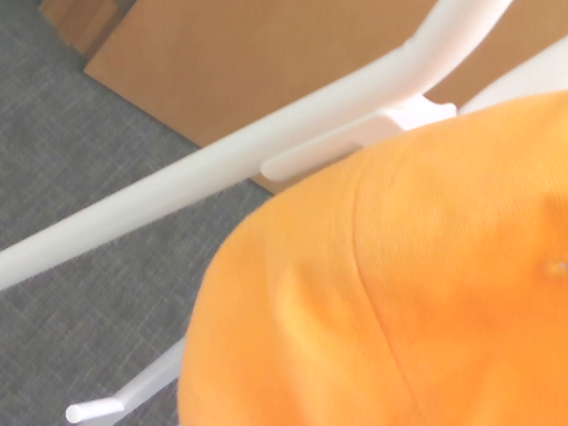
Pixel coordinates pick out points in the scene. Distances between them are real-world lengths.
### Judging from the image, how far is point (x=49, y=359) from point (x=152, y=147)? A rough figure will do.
A straight line from point (x=49, y=359) to point (x=152, y=147) would be 2 feet long.

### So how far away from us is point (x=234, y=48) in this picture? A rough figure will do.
The range from the camera to point (x=234, y=48) is 6 feet.

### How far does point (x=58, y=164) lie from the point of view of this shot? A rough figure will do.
Along the camera's viewing axis, point (x=58, y=164) is 6 feet out.

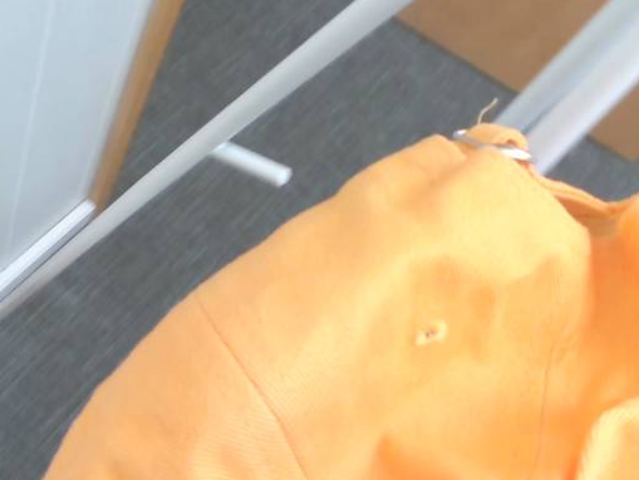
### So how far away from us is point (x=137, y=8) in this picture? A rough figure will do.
The range from the camera to point (x=137, y=8) is 3 feet.

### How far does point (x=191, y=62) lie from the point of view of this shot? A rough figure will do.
Along the camera's viewing axis, point (x=191, y=62) is 5 feet out.

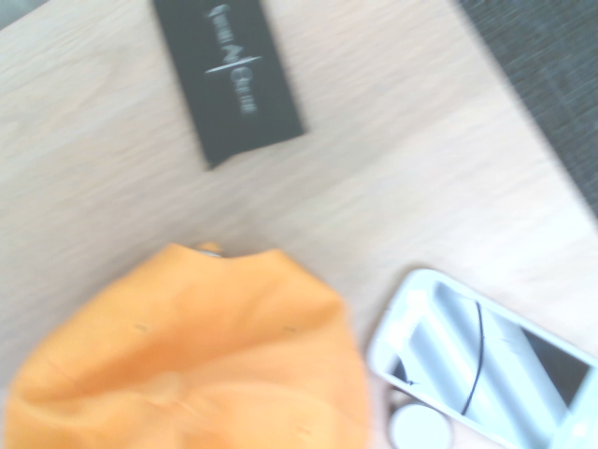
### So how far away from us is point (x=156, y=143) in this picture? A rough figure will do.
The range from the camera to point (x=156, y=143) is 1 foot.

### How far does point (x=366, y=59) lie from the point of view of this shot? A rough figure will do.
Along the camera's viewing axis, point (x=366, y=59) is 1 foot out.

